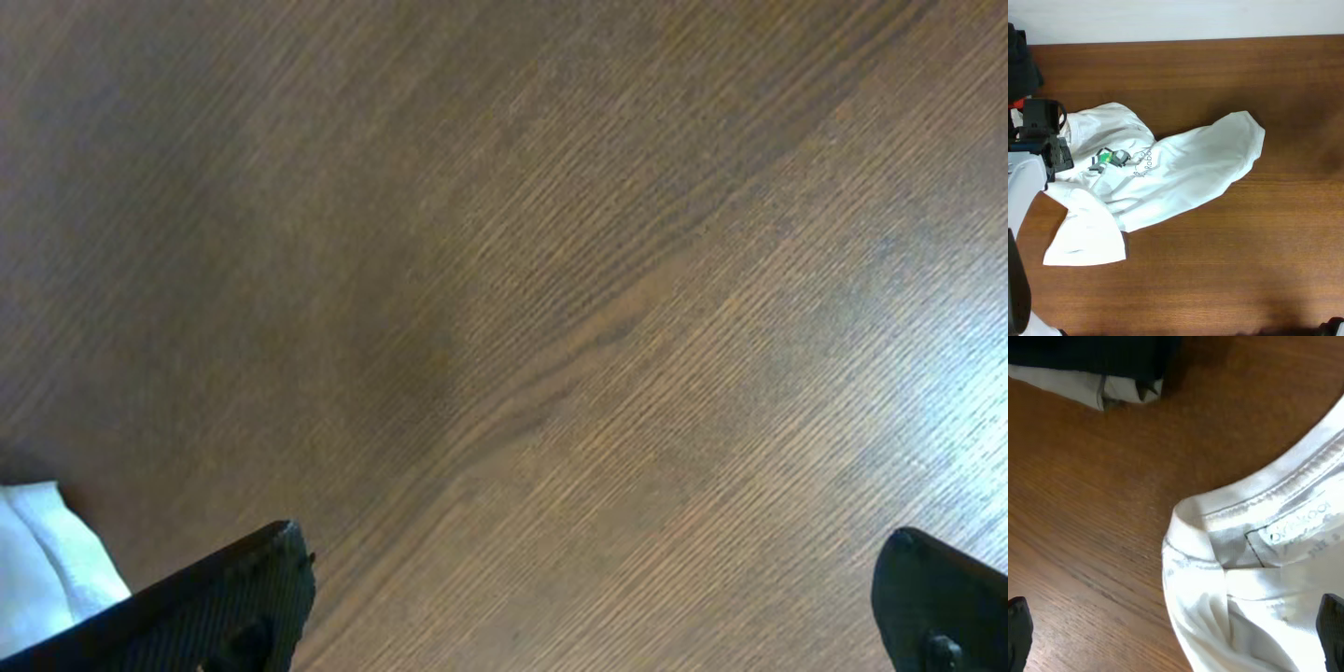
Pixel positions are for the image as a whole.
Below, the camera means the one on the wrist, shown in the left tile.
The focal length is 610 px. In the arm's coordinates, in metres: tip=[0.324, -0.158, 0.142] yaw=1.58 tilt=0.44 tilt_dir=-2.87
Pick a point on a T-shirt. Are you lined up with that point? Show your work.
T-shirt: pixel (37, 543)
Spot straight below the gripper: (638, 418)
Error right in the image ~ -0.265 m
Error up in the image ~ -0.063 m
Image right, in the arm's axes = (cos(yaw), sin(yaw)) = (cos(1.58), sin(1.58)) = (-0.009, 1.000)
Image up, in the arm's axes = (-sin(yaw), cos(yaw)) = (-1.000, -0.009)
Move = error right * image right + error up * image up = -0.265 * (-0.009, 1.000) + (-0.063) * (-1.000, -0.009) = (0.065, -0.264) m
New position = tip + move = (0.324, -0.158) + (0.065, -0.264) = (0.389, -0.422) m
Distance to move = sqrt(0.065**2 + (-0.264)**2) = 0.272 m
Lined up (within 0.02 m)? 0.272 >= 0.02, so no
